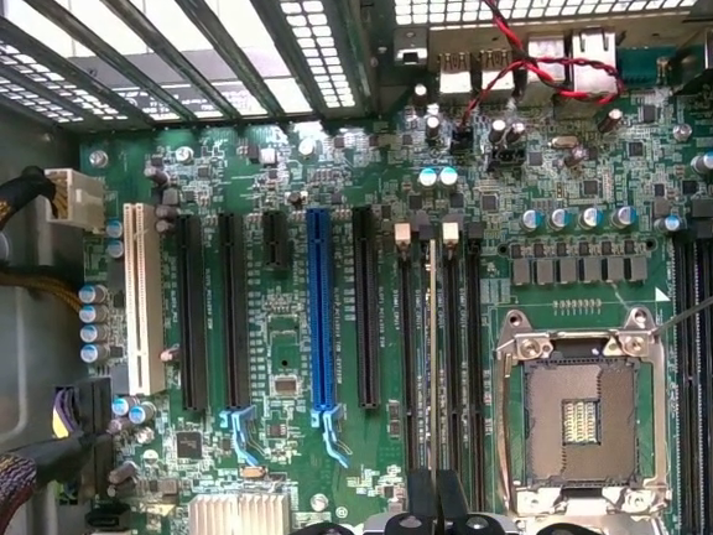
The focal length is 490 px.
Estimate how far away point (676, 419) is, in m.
0.220
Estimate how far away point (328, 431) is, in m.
0.213
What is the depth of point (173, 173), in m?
0.230
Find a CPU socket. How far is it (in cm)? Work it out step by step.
Location: (581, 420)
Opposite edges: (494, 426), (665, 423)
Size in the image = √((665 - 494)² + (426 - 423)²) = 171 px
Actual size ≈ 7.7 cm
Depth = focal length · actual size / size in the image = 490 · 7.7 / 171 = 22.1 cm
